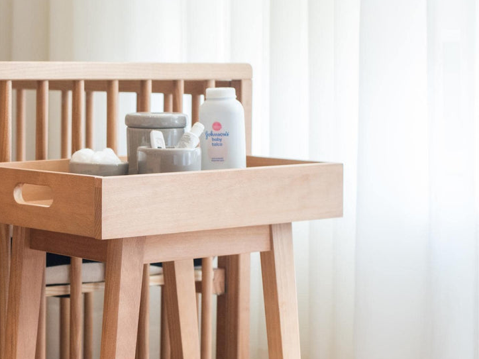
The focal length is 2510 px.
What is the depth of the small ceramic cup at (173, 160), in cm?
387.4
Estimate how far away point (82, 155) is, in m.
3.935
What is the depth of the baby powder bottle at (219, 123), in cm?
395.8
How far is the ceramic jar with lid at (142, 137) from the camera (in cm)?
395.0
